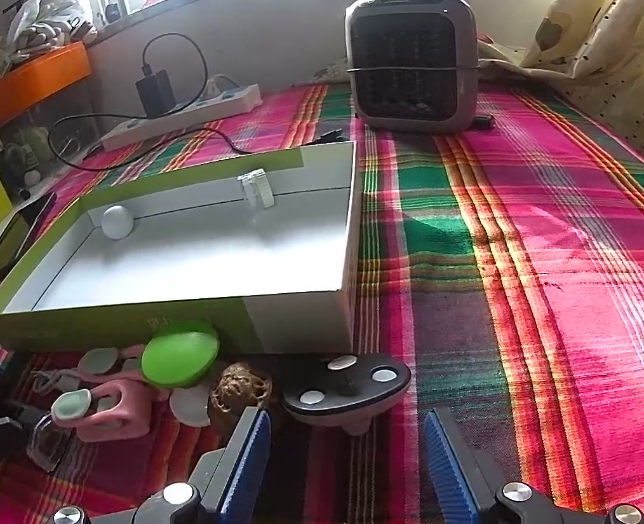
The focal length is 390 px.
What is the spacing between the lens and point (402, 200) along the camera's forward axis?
9.79 inches

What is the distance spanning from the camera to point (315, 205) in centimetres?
25.4

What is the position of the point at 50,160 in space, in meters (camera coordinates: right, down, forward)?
(-0.486, -0.201, 0.565)

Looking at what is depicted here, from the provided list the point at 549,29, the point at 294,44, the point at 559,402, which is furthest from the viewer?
the point at 294,44

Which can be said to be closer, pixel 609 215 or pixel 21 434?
pixel 21 434

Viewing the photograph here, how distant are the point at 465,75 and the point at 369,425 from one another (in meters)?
0.282

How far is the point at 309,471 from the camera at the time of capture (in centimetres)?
12.1

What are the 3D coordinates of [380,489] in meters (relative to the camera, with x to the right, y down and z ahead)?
(0.019, 0.074, 0.111)

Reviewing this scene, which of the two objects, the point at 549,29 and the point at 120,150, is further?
the point at 120,150

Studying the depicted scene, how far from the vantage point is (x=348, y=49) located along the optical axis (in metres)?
0.319

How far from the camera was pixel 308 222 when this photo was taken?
0.241 m

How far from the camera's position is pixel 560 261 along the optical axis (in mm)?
181

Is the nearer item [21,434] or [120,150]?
[21,434]

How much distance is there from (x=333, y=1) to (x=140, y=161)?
387mm

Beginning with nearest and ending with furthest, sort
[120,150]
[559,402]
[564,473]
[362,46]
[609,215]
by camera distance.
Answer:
[564,473], [559,402], [609,215], [362,46], [120,150]

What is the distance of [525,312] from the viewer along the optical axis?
0.159 metres

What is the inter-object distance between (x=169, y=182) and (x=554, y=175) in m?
0.289

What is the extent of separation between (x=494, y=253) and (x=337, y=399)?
12.4 cm

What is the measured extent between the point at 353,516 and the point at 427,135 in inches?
12.35

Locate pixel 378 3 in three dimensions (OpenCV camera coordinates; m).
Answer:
(0.044, -0.224, 0.281)

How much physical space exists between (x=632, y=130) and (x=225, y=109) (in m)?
0.674

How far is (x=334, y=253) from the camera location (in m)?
0.211

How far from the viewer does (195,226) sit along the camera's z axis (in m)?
0.265
